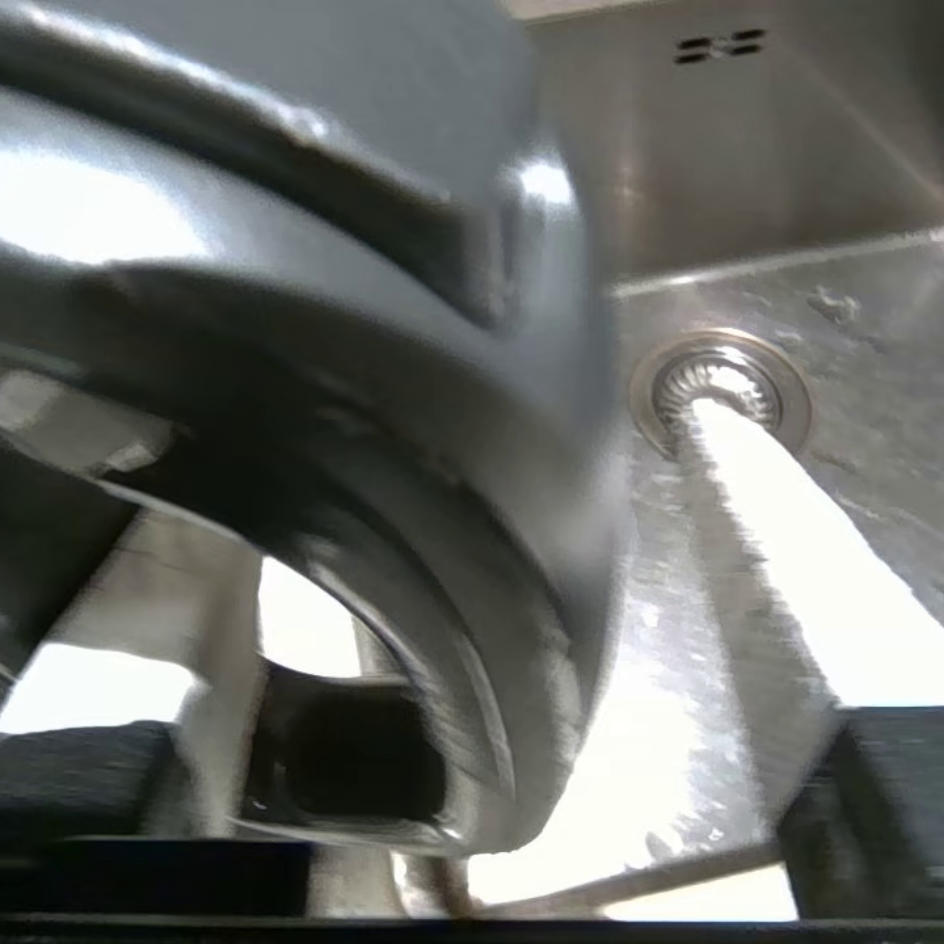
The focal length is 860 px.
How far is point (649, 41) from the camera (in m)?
0.462
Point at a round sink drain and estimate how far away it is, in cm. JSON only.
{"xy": [723, 365], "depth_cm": 57.6}
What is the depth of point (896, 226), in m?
0.611
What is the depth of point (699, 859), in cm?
43.1
